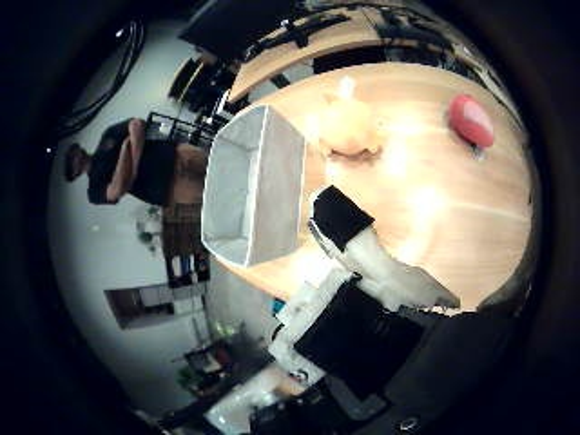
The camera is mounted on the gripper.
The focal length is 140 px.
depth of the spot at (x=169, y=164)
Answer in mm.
It's 611 millimetres away.
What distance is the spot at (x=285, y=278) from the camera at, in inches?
14.7 inches or so.
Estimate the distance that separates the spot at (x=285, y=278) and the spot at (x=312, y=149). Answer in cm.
Approximately 36.5 centimetres.
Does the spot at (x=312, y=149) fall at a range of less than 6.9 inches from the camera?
Nope.
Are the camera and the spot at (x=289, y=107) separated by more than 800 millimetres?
Nope.
